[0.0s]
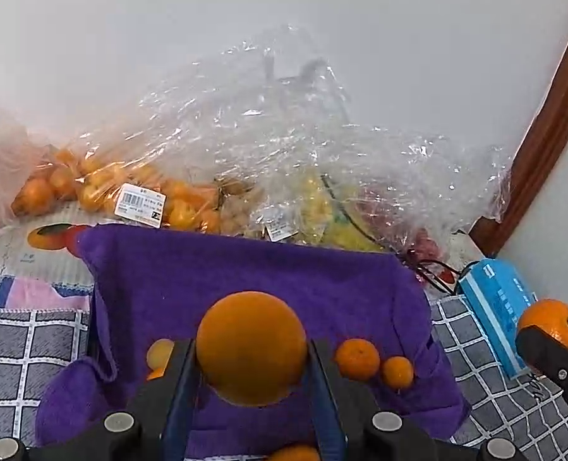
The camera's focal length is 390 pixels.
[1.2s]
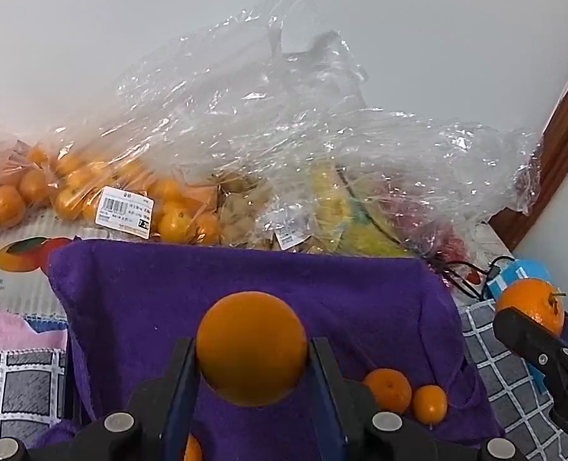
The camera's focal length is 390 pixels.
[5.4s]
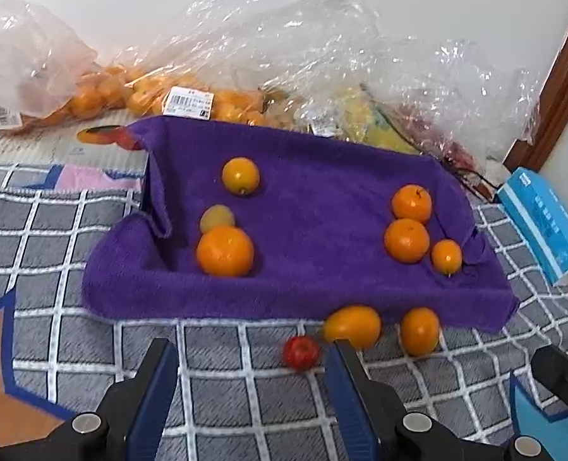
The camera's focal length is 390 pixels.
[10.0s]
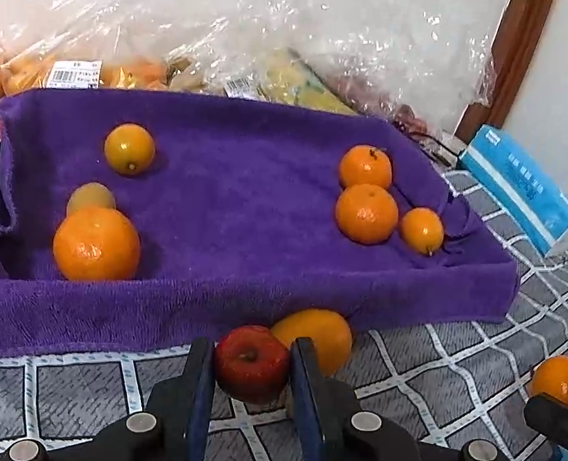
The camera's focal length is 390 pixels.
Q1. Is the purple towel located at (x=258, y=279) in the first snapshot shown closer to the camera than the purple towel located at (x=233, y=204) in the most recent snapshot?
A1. No.

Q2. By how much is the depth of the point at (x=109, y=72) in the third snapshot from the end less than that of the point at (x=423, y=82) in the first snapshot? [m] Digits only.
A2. 0.169

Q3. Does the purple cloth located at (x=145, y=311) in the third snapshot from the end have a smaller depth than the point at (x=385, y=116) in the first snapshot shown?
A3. Yes.

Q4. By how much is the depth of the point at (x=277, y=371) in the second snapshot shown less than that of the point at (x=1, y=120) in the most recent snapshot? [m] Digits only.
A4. 0.074

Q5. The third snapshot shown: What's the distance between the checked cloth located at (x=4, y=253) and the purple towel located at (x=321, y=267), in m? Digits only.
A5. 0.253

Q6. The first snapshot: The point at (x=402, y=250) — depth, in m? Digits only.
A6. 0.479

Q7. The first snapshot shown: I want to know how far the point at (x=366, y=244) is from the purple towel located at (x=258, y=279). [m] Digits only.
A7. 0.152

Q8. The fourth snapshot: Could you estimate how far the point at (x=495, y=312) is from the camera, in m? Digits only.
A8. 0.237

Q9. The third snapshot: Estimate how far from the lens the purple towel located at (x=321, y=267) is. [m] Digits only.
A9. 0.316

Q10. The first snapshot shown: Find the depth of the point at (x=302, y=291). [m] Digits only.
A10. 0.410

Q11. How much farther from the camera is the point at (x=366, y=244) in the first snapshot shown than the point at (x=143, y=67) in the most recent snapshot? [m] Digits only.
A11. 0.153

